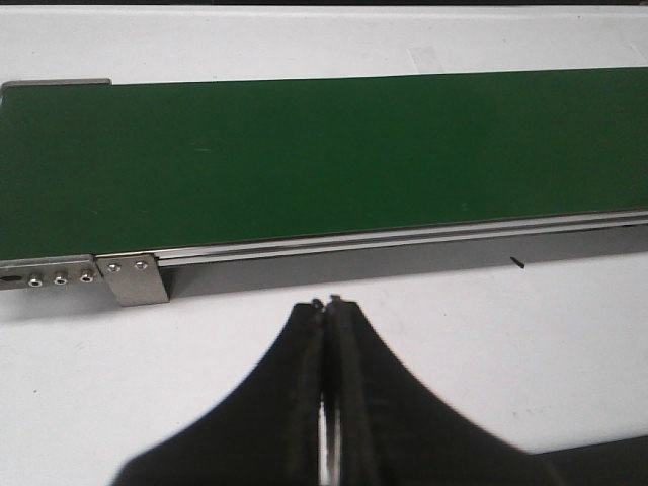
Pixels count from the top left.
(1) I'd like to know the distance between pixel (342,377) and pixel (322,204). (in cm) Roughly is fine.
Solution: 26 centimeters
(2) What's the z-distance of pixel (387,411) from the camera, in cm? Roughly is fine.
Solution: 7 centimeters
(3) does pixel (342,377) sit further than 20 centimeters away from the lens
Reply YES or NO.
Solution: NO
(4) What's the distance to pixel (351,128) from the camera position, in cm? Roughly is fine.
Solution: 38 centimeters
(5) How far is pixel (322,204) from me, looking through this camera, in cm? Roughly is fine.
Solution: 34 centimeters
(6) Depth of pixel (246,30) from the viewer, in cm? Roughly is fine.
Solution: 54 centimeters
